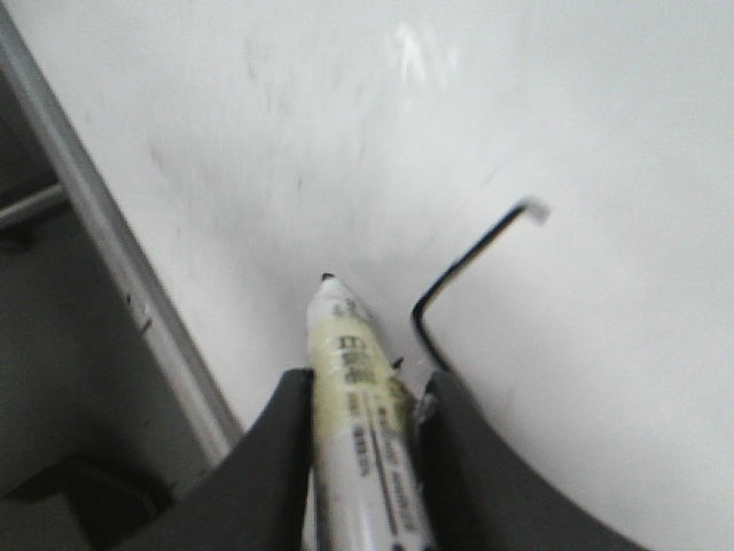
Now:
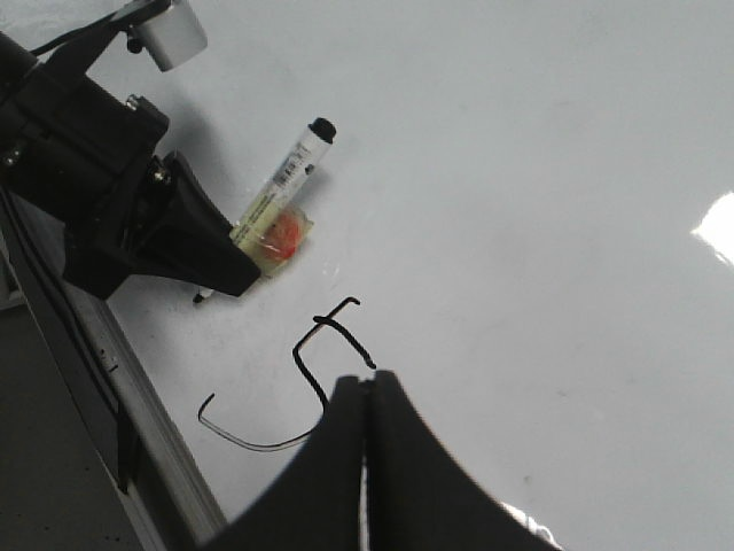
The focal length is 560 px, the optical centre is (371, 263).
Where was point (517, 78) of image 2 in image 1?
out of view
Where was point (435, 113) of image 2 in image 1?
out of view
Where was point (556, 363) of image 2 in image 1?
out of view
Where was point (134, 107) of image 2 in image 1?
moved
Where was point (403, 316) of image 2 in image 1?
[653, 246]
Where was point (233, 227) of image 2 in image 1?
moved
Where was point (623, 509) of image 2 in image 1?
out of view
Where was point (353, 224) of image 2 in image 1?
[526, 44]
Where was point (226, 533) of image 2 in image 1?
on the gripper
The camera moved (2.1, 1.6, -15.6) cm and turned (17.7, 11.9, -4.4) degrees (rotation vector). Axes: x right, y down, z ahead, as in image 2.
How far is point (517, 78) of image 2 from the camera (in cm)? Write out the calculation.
Same point in image 1: out of view, so can't triangulate
Depth by eye: about 31.0 cm
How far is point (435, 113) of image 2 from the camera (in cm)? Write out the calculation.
Same point in image 1: out of view, so can't triangulate
Depth by eye: about 32.2 cm
